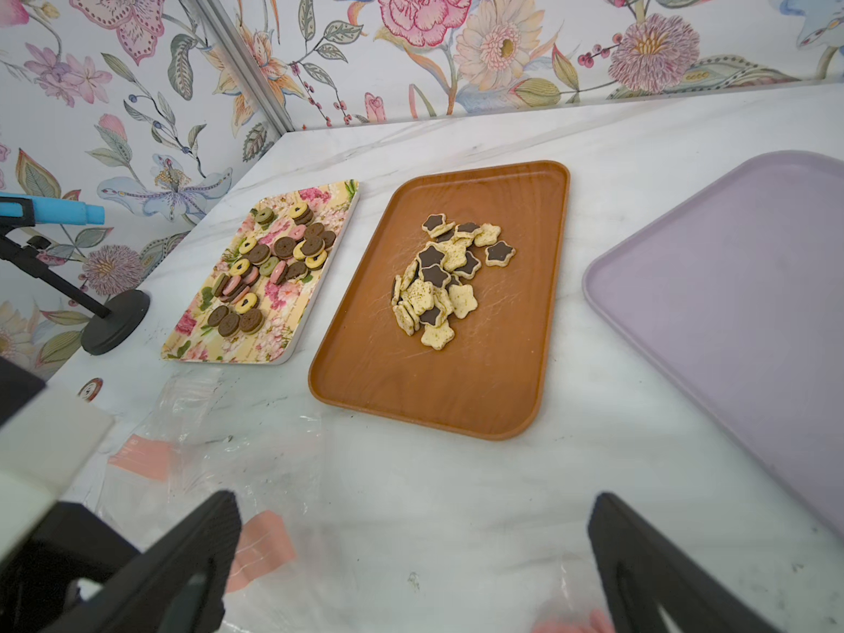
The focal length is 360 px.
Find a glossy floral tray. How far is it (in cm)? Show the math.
Location: (197, 342)
Edge pixels: (218, 362), (335, 183)
Span in pixels = sqrt((335 - 218)^2 + (362 - 183)^2) = 214 px
Real span: about 29.7 cm
Depth = focal length * real span / span in pixels = 360 * 29.7 / 214 = 50.0 cm
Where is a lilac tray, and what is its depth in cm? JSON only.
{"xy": [779, 292], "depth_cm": 26.1}
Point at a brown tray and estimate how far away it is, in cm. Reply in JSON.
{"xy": [468, 389], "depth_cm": 30.5}
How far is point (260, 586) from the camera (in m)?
0.275
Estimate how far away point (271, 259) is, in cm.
50.6
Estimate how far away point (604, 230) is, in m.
0.353
